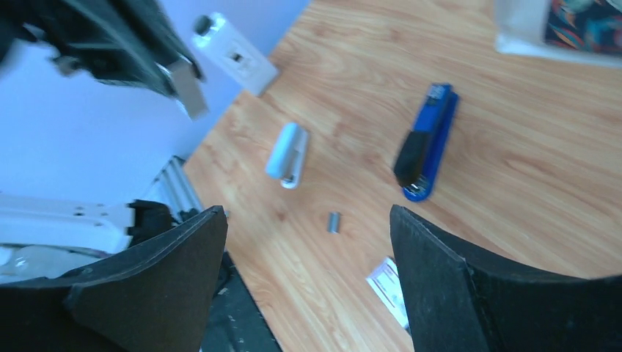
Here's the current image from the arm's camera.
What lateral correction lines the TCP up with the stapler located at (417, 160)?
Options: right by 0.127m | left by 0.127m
right by 0.127m
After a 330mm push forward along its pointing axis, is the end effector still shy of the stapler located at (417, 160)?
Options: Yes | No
No
